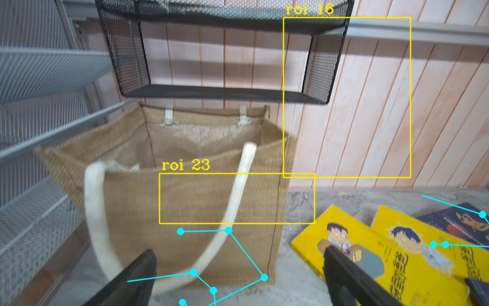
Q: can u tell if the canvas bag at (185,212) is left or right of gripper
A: left
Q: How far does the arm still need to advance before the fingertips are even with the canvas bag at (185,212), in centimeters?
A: 8.3
